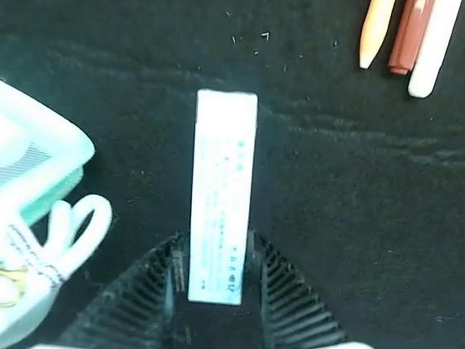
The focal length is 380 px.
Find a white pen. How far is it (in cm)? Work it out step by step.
Position in the image: (446, 7)
Opposite edges: (423, 39), (447, 46)
Size in the image = √((447 − 423)² + (46 − 39)²) = 25 px
Real size ≈ 1.4 cm
Distance from the camera = focal length × real size / size in the image = 380 × 1.4 / 25 = 21.3 cm
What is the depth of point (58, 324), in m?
0.254
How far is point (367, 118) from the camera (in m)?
0.222
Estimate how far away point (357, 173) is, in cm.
23.1
